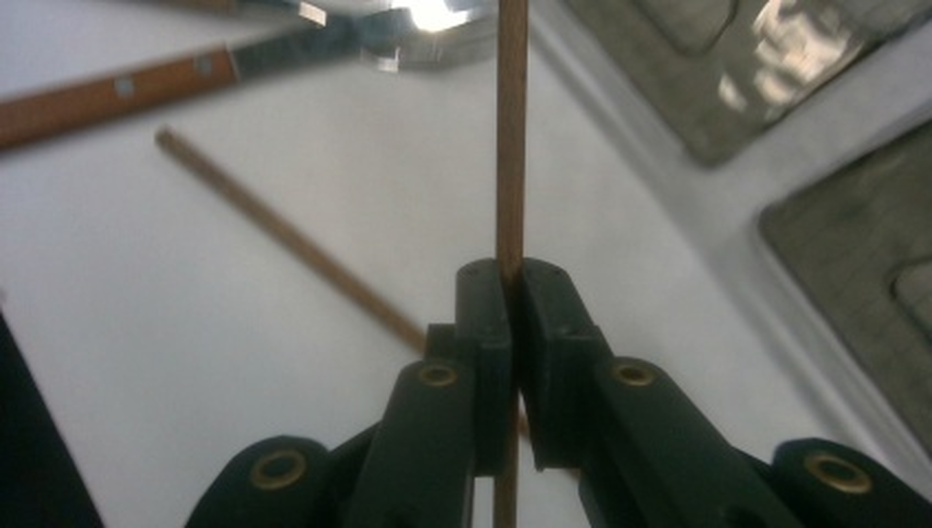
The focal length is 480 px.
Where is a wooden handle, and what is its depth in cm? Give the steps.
Pixel: (40, 115)
Edges: (108, 76), (119, 116)
Span in the image = √((119 - 108)² + (116 - 76)²) = 41 px
Real span ≈ 1.5 cm
Distance = focal length · real span / span in the image = 480 · 1.5 / 41 = 17.6 cm
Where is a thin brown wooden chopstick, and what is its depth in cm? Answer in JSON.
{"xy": [306, 249], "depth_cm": 16.7}
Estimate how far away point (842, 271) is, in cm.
15.9
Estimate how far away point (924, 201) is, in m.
0.128
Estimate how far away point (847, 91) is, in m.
0.209
